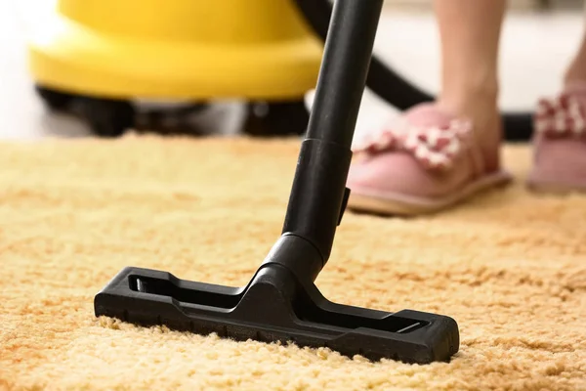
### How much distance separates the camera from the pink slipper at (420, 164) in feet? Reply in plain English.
The camera is 4.7 ft from the pink slipper at (420, 164).

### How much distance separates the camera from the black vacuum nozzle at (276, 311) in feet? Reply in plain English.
The camera is 3.3 ft from the black vacuum nozzle at (276, 311).

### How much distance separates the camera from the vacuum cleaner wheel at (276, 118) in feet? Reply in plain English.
The camera is 6.2 ft from the vacuum cleaner wheel at (276, 118).

